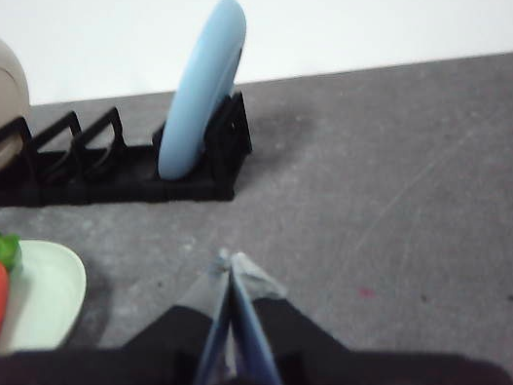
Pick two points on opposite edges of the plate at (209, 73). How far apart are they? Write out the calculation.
Physical size ~ 17.9 cm
Edge pixels: (167, 178), (239, 5)
Size in the image = sqrt((239 - 167)**2 + (178 - 5)**2) = 187 px
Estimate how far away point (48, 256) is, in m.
0.395
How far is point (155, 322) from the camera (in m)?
0.089
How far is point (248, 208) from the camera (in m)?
0.434
